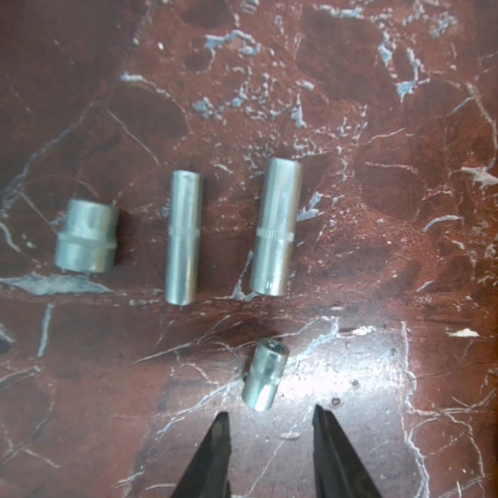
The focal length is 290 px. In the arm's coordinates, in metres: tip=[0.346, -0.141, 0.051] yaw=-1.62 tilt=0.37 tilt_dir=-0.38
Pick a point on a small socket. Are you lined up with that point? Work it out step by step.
Small socket: pixel (264, 380)
Where the gripper would land: (267, 386)
Gap right in the picture ≈ 0.000 m
Gap up in the picture ≈ 0.003 m
Picture right, in the arm's axes = (cos(yaw), sin(yaw)) = (cos(-1.62), sin(-1.62)) = (-0.049, -0.999)
Picture up, in the arm's axes = (-sin(yaw), cos(yaw)) = (0.999, -0.049)
Move = gap right × picture right + gap up × picture up = 0.000 × (-0.049, -0.999) + 0.003 × (0.999, -0.049) = (0.003, 0.000) m
New position = tip + move = (0.346, -0.141) + (0.003, 0.000) = (0.349, -0.141) m
Length of the move = √(0.003² + 0.000²) = 0.003 m
Lined up (within 0.02 m)? 0.003 < 0.02, so yes
